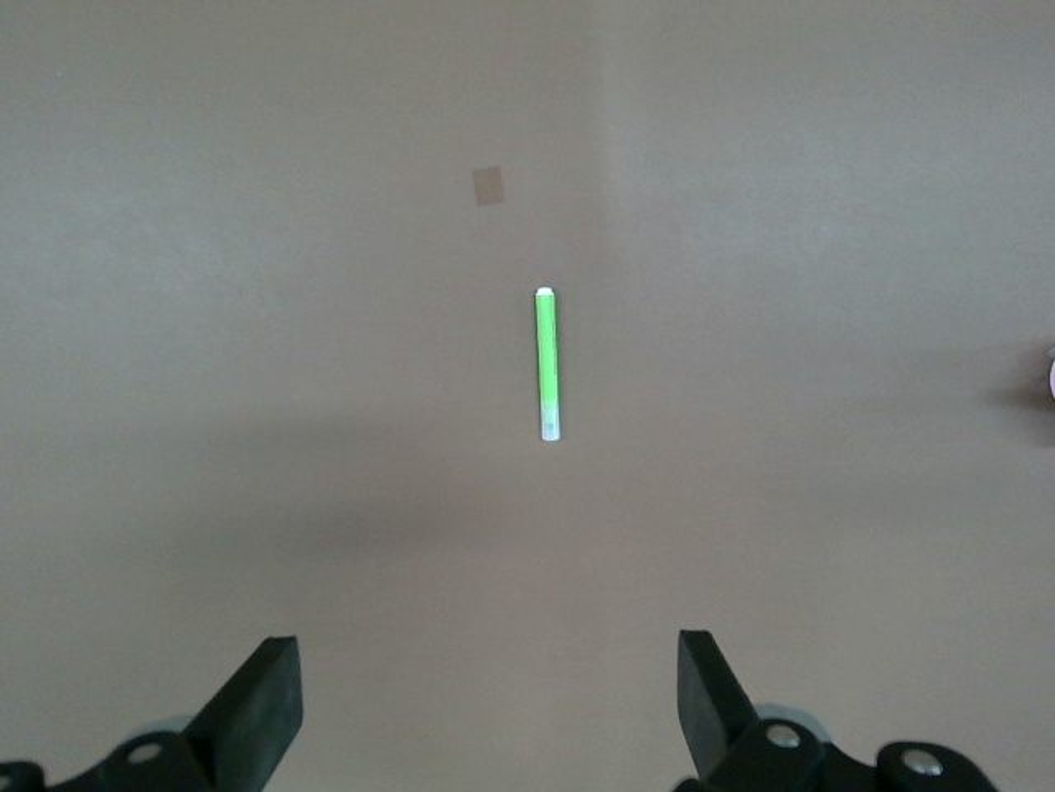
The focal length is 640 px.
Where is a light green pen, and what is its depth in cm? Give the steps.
Pixel: (544, 297)
Edge pixels: (545, 287), (551, 439)
Size in the image = √((551 - 545)² + (439 - 287)²) = 152 px
True size ≈ 13.3 cm
Depth = focal length × true size / size in the image = 640 × 13.3 / 152 = 56.0 cm
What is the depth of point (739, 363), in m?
0.557
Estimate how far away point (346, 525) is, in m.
0.590
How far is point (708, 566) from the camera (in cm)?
58.6
